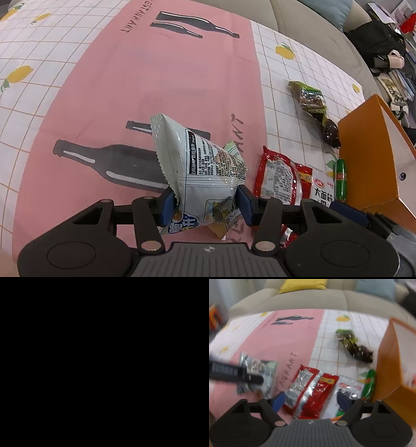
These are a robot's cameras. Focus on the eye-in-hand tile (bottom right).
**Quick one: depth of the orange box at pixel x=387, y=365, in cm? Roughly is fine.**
It's roughly 15 centimetres from the lens.

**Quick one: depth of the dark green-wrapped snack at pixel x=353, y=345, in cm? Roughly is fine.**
It's roughly 24 centimetres from the lens.

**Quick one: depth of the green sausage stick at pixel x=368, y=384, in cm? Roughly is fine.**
It's roughly 19 centimetres from the lens.

